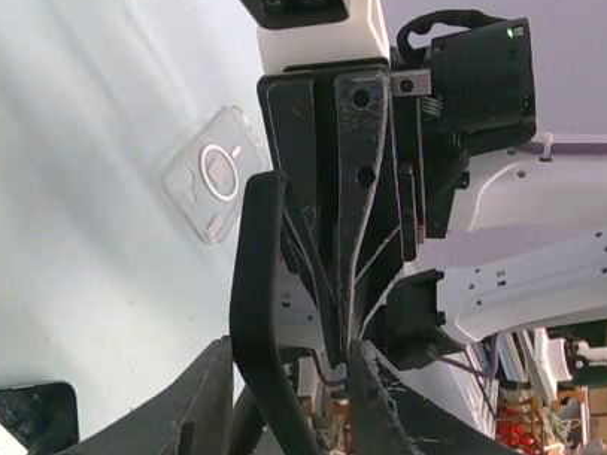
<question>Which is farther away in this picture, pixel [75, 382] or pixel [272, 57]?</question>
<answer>pixel [75, 382]</answer>
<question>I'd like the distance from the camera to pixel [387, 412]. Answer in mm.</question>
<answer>93</answer>
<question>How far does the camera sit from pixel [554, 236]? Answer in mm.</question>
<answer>802</answer>
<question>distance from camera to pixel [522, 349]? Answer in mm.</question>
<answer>1384</answer>
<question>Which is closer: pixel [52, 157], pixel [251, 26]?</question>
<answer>pixel [52, 157]</answer>
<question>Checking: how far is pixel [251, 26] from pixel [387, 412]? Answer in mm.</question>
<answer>645</answer>
